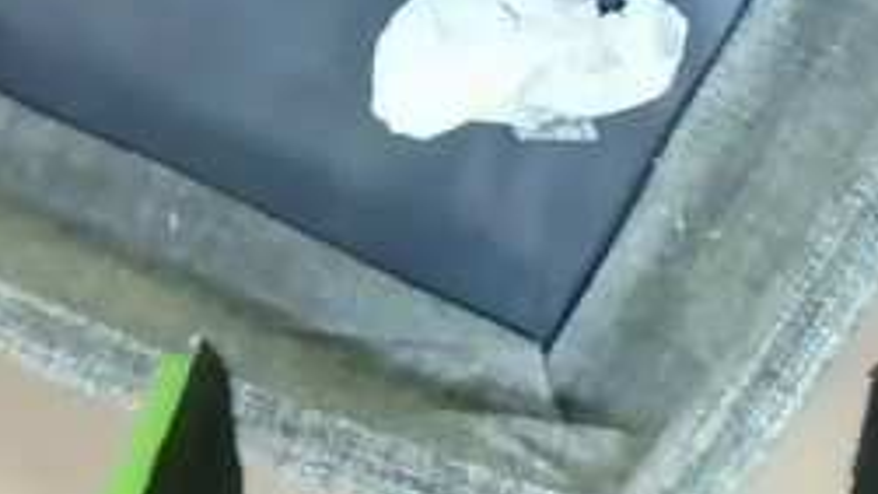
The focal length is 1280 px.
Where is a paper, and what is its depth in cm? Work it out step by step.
Location: (505, 40)
Edge pixels: (393, 17), (683, 17)
Size in pixels = 683 - 393 = 290 px
Actual size ≈ 7.3 cm
Depth = focal length × actual size / size in pixels = 1280 × 7.3 / 290 = 32.2 cm
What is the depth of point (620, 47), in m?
0.31
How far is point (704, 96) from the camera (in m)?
0.33
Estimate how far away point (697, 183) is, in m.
0.33
